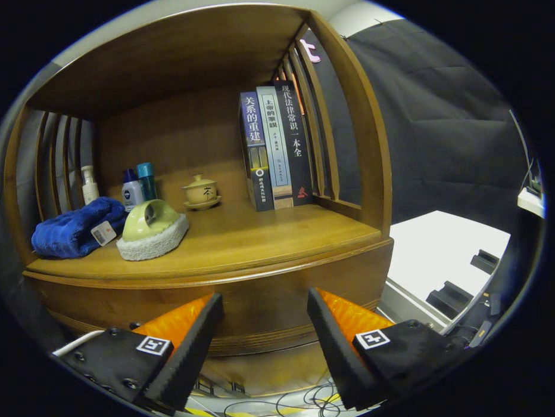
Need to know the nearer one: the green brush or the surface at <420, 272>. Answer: The green brush is closest.
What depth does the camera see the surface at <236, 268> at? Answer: The depth is 150 mm.
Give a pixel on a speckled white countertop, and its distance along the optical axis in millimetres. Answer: I can't answer that: there isn't a speckled white countertop in the photo.
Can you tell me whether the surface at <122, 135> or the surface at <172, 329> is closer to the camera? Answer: The surface at <172, 329> is nearer.
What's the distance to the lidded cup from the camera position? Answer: I'd say 405 mm.
